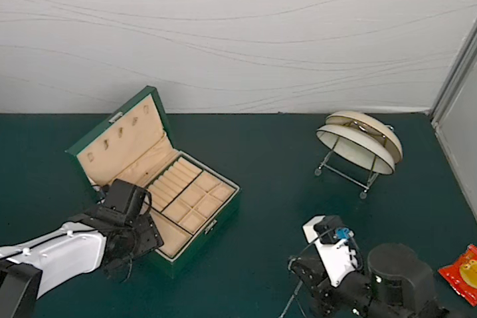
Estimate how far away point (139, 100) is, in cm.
97.9
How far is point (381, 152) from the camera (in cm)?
95.7
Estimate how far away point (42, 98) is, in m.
1.226
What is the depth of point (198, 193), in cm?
102.9
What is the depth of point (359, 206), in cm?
107.6
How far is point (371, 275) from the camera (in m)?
0.597
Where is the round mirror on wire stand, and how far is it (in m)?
(363, 148), 0.944 m
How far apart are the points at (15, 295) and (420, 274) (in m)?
0.448
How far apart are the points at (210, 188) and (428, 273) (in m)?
0.529
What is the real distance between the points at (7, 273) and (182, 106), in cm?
77.7
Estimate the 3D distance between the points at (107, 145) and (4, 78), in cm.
39.9
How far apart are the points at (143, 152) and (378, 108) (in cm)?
63.0
